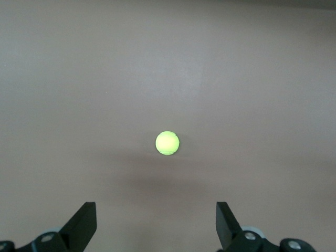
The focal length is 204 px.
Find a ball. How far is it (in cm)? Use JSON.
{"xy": [167, 143], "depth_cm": 54.8}
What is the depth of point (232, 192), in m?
0.61
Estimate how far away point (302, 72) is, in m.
0.57
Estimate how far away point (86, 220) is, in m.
0.13
